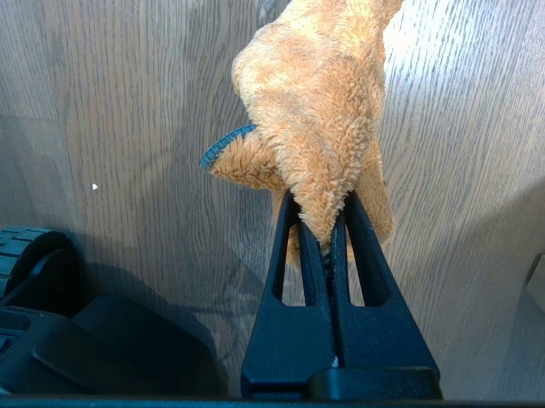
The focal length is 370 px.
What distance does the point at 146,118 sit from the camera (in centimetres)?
43.4

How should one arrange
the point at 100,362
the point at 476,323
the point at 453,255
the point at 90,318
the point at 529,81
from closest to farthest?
the point at 100,362
the point at 529,81
the point at 90,318
the point at 453,255
the point at 476,323

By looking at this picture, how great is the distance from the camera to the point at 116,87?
16.60 inches

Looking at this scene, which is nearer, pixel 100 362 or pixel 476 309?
pixel 100 362

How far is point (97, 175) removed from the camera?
47.0 centimetres

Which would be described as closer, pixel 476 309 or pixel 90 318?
pixel 90 318

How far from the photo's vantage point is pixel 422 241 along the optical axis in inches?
18.58

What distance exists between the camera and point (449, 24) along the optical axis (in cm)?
36.8

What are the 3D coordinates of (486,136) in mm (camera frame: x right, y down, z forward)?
(249, -79, 411)

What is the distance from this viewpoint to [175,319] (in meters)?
0.558

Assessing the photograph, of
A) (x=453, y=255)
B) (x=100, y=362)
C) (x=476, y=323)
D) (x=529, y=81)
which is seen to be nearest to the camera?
(x=100, y=362)

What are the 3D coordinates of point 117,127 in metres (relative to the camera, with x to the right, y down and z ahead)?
(-0.185, -0.092, 0.441)

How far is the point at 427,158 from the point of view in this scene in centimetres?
42.6

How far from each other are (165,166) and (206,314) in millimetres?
232

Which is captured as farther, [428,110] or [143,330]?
[143,330]

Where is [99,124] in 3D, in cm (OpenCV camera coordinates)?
(-20.8, -9.6, 44.1)

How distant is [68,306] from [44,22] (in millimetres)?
351

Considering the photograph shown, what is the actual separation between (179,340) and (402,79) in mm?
434

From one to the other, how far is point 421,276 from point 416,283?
1.2 cm

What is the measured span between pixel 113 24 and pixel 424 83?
344 mm

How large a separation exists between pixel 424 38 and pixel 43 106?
0.441m

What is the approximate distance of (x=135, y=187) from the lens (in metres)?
0.471

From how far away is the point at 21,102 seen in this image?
17.25 inches
